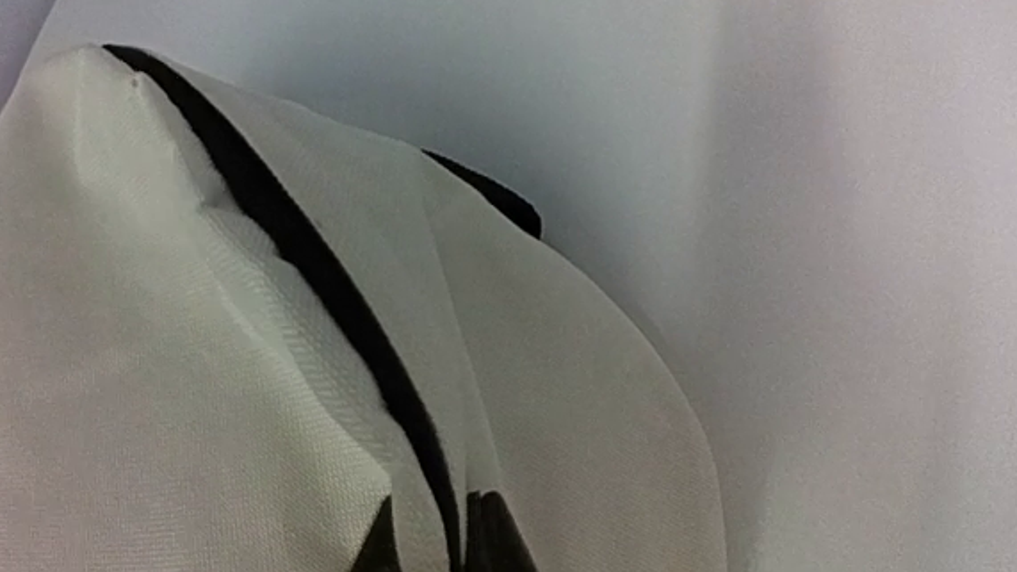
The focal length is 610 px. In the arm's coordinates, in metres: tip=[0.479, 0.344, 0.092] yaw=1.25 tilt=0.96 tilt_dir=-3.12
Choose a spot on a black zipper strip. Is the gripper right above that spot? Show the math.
Black zipper strip: at (255, 187)
Going straight down, the gripper lands at: (463, 512)
Error right in the image: about -0.026 m
Error up in the image: about 0.053 m
Image right, in the arm's axes = (cos(yaw), sin(yaw)) = (cos(1.25), sin(1.25)) = (0.315, 0.949)
Image up, in the arm's axes = (-sin(yaw), cos(yaw)) = (-0.949, 0.315)
Move = error right * image right + error up * image up = -0.026 * (0.315, 0.949) + 0.053 * (-0.949, 0.315) = (-0.058, -0.008) m
Goal = tip + move = (0.479, 0.344) + (-0.058, -0.008) = (0.421, 0.336) m
Length of the move = sqrt((-0.058)^2 + (-0.008)^2) = 0.059 m
Lined up (within 0.02 m)? 0.059 >= 0.02, so no
